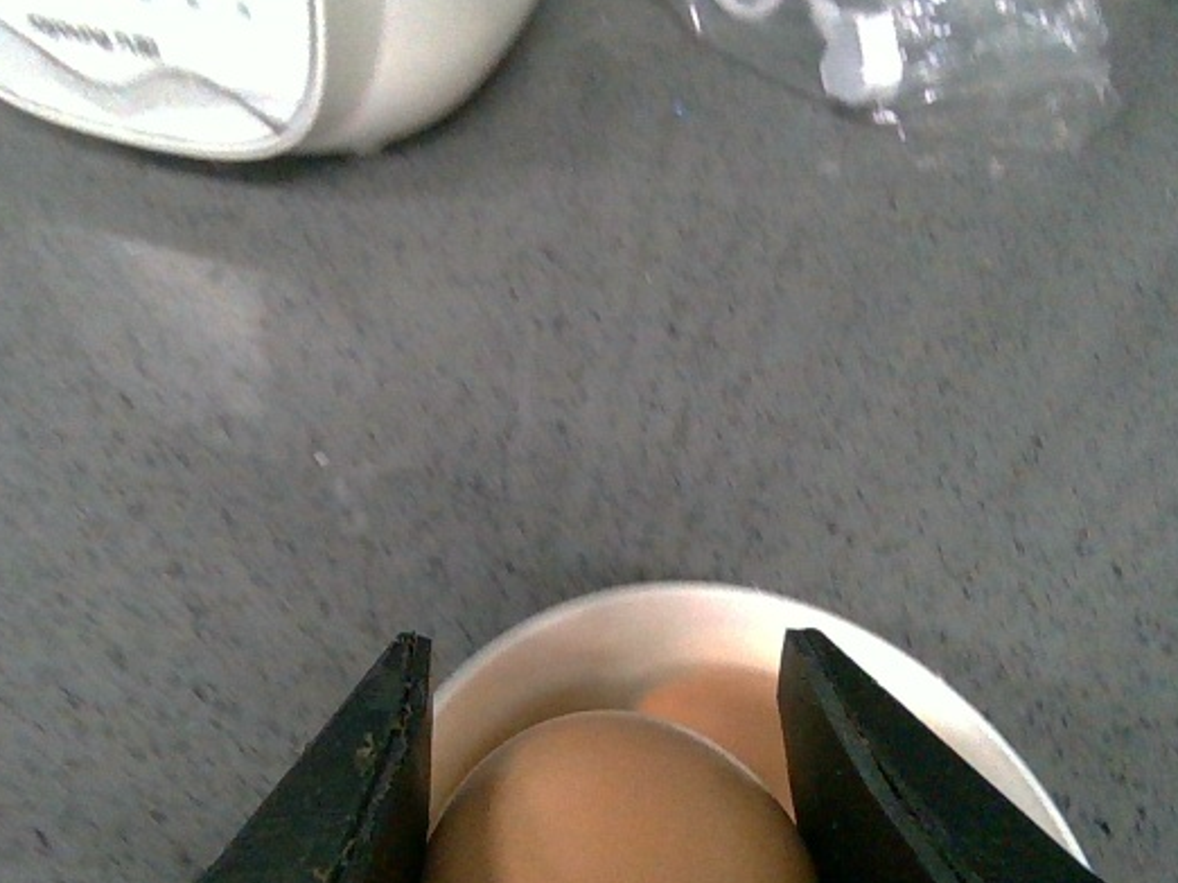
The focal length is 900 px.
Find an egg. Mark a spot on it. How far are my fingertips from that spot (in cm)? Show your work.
Where the fingertips would meet: pixel (582, 662), depth ≈ 10.0 cm
Egg: pixel (608, 857), depth ≈ 7.8 cm
Ahead = object depth − fingertip depth = 7.8 − 10.0 = -2.2 cm
Right of the fingertips ≈ 0.1 cm
Down from the fingertips ≈ 1.2 cm
Straight-line distance = √(ahead² + right² + down²) = √((-2.2)² + 0.1² + 1.2²) = 2.5 cm
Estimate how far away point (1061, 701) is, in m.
0.210
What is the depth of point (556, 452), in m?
0.250
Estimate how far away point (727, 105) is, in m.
0.362
